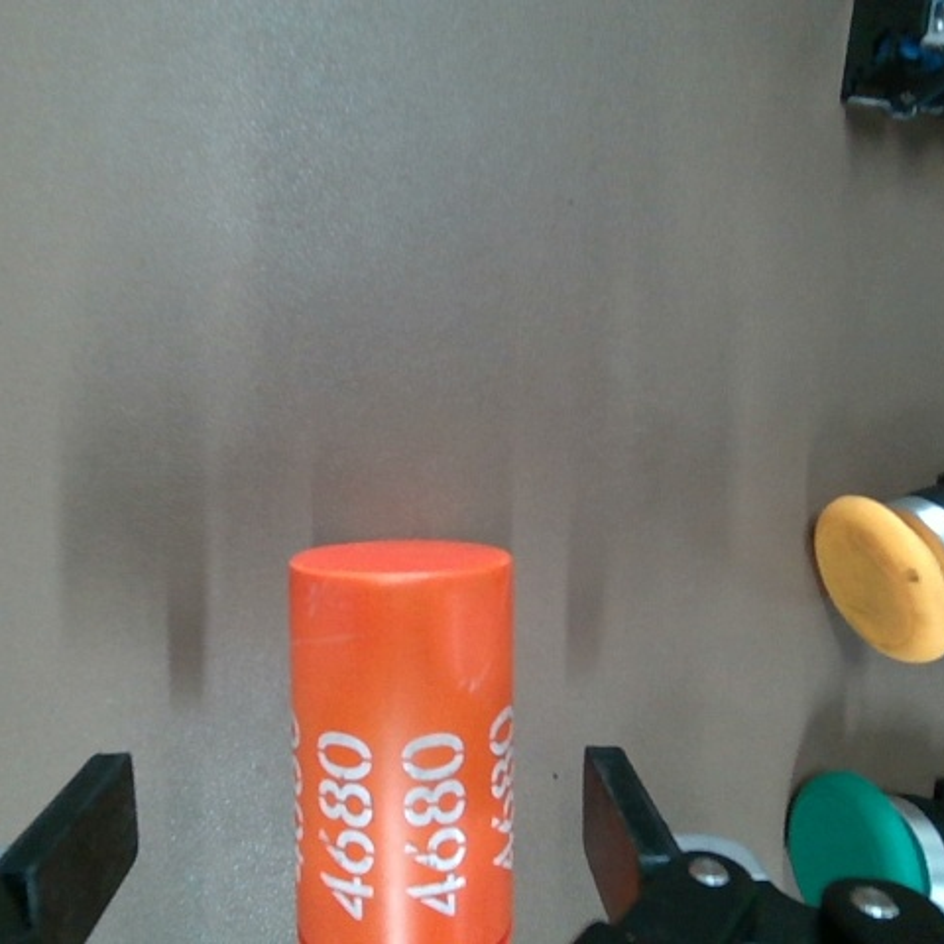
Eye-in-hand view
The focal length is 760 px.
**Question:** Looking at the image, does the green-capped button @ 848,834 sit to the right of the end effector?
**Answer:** yes

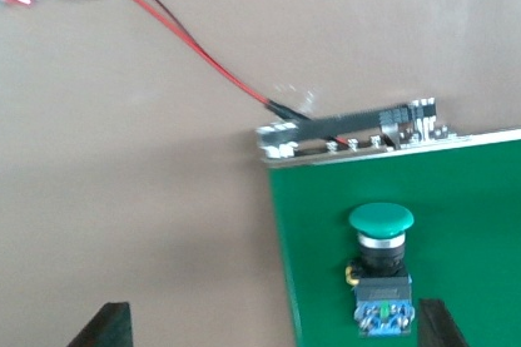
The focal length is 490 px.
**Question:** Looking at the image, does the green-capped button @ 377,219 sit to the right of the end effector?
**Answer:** yes

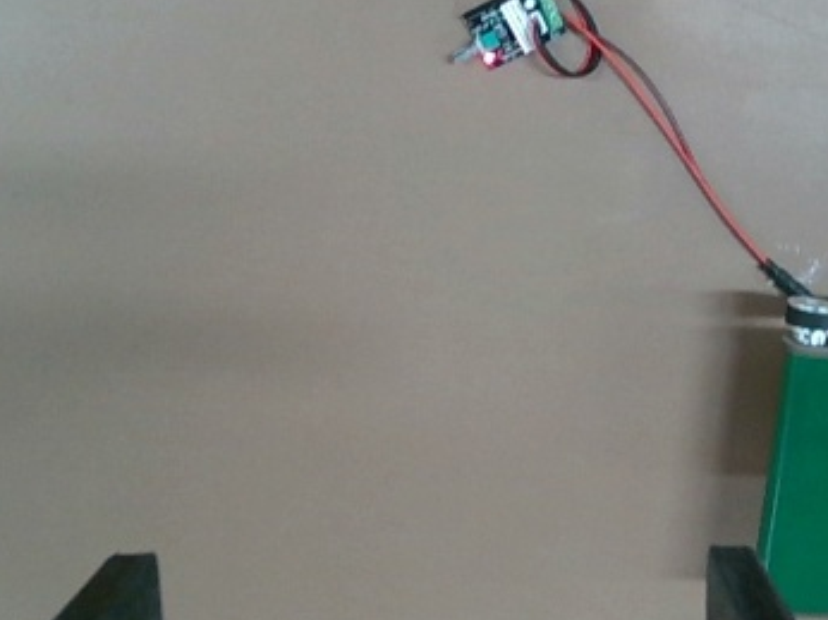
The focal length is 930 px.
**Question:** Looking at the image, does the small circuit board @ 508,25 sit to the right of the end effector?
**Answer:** yes

